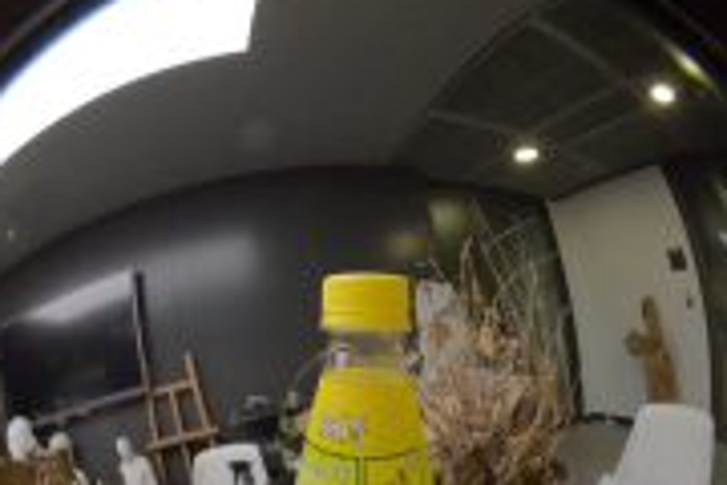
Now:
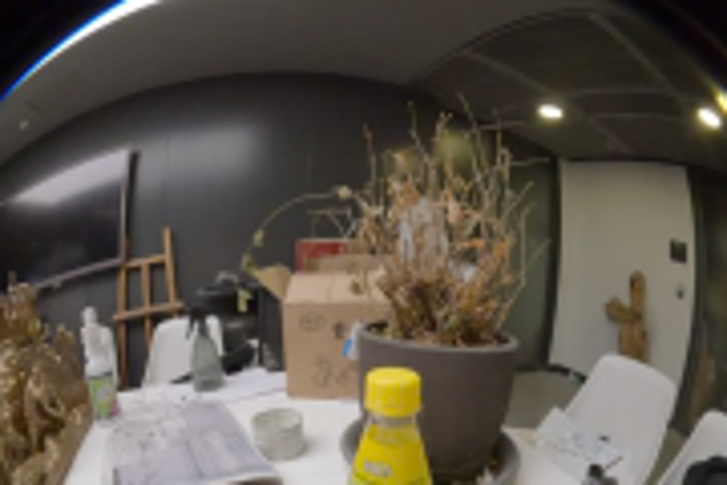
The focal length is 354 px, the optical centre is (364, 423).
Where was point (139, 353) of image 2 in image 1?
[181, 481]
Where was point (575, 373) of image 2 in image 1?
[611, 417]
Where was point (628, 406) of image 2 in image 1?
[672, 452]
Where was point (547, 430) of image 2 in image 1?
out of view
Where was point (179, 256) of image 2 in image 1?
[204, 380]
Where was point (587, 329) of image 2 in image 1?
[613, 369]
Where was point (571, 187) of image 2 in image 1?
[564, 228]
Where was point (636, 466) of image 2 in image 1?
out of view
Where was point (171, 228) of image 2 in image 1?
[192, 353]
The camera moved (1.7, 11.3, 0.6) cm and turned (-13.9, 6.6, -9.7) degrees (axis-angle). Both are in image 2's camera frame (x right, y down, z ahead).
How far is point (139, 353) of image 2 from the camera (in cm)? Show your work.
In image 1: (181, 481)
Lens distortion: too large to triangulate
Depth ≈ 203.0 cm
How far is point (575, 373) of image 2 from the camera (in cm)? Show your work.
In image 1: (611, 417)
Lens distortion: too large to triangulate
Depth ≈ 351.1 cm
